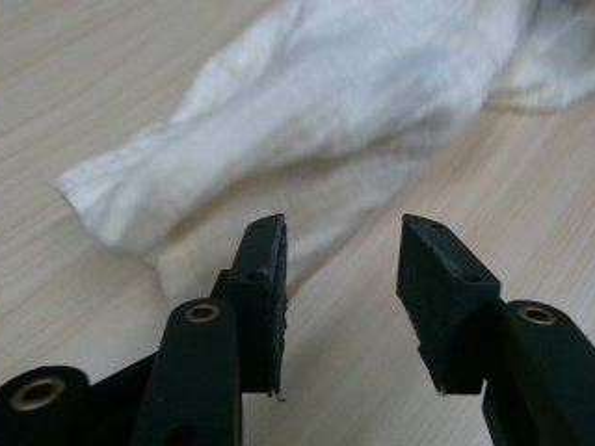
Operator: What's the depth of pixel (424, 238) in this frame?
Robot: Around 89 mm.
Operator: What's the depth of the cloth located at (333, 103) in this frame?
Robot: Around 143 mm.
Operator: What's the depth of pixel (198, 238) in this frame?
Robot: Around 150 mm.
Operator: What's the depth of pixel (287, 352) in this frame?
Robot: Around 140 mm.
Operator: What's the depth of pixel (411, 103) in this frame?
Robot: Around 149 mm.
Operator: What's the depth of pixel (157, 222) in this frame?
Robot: Around 140 mm.
